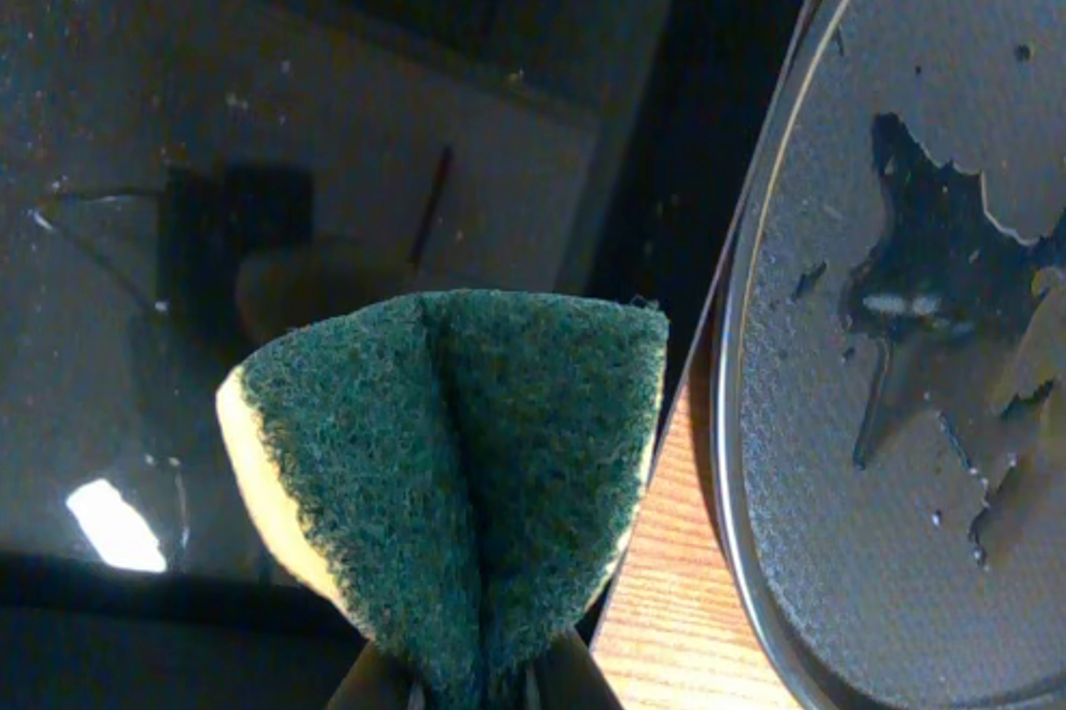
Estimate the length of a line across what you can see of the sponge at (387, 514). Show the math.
Actual size ≈ 4.5 cm
Edges: (243, 497), (622, 543)
Apparent size = √((622 − 243)² + (543 − 497)²) = 382 px
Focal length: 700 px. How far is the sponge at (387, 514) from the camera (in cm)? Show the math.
Distance from the camera = focal length × actual size / apparent size = 700 × 4.5 / 382 = 8.2 cm
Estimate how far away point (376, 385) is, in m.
0.08
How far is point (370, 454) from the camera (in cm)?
8.1
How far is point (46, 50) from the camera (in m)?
0.14
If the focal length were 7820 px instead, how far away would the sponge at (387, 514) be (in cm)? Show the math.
Distance from the camera = focal length × actual size / apparent size = 7820 × 4.5 / 382 = 92.1 cm
